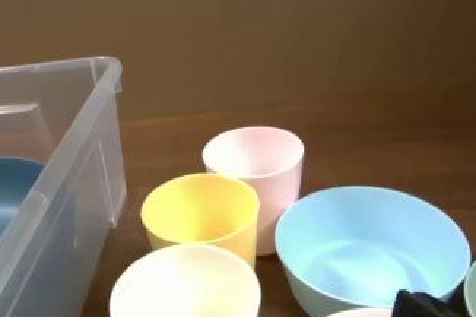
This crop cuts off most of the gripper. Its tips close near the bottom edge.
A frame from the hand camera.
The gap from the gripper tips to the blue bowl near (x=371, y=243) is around 0.309m.
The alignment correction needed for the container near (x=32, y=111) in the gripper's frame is 0.143m left and 0.098m down.
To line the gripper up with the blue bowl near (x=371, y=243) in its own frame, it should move 0.148m right and 0.153m down.
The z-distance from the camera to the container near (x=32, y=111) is 0.461m.
